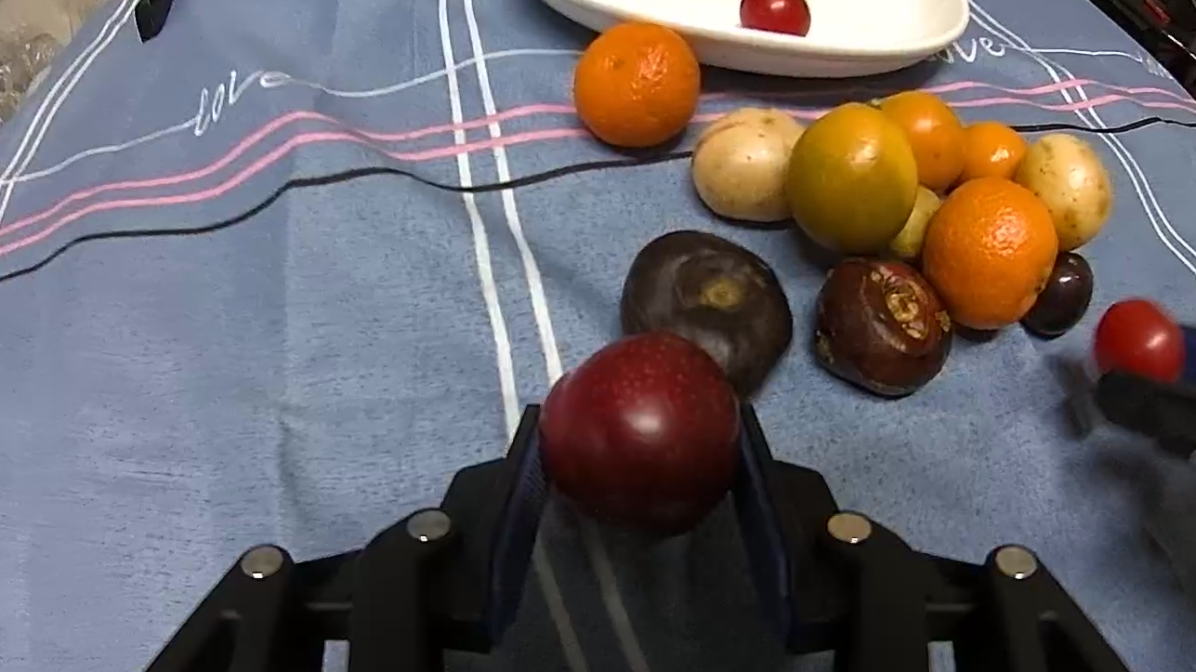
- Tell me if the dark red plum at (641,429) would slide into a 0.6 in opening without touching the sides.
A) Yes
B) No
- B
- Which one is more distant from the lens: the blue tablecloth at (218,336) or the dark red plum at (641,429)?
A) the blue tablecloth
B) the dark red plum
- A
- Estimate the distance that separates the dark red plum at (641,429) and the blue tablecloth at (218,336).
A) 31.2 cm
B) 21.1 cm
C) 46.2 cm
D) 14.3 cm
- D
